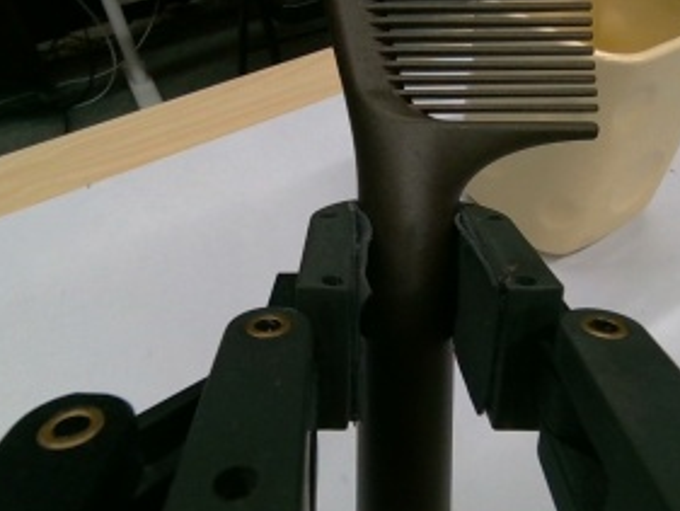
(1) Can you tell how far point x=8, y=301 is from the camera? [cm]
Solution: Around 26.7 centimetres.
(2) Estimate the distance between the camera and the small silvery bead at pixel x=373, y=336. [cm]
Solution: I don't see any small silvery bead in this image.
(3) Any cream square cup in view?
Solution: Yes
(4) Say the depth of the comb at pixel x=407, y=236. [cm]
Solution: Close to 9.9 centimetres.
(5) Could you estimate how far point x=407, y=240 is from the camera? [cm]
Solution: I'd estimate 9.9 centimetres.
